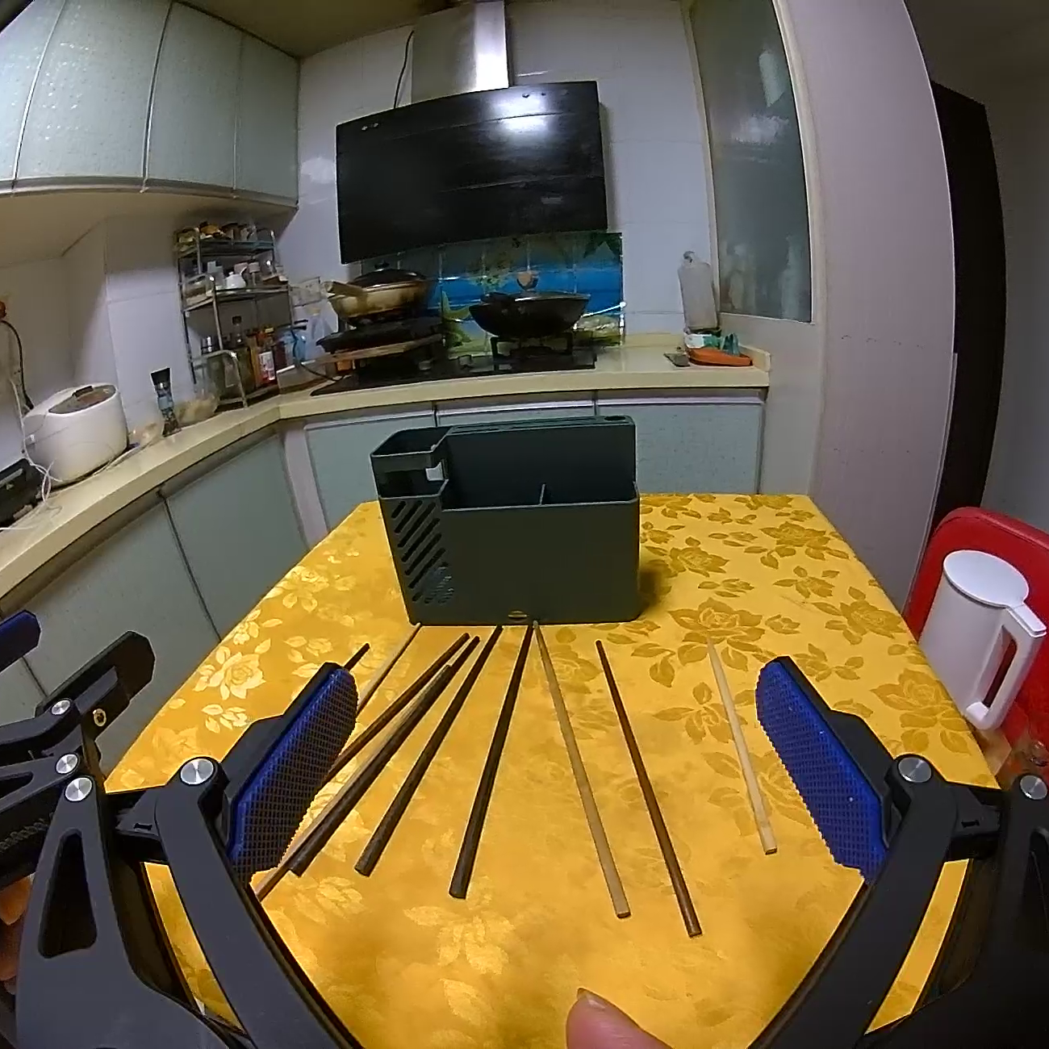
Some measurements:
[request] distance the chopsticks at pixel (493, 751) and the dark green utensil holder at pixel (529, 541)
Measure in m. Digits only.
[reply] 0.16
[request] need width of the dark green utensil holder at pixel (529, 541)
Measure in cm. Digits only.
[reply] 21
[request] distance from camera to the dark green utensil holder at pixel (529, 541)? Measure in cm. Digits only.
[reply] 39
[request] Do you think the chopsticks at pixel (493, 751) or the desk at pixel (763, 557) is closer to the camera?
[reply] chopsticks
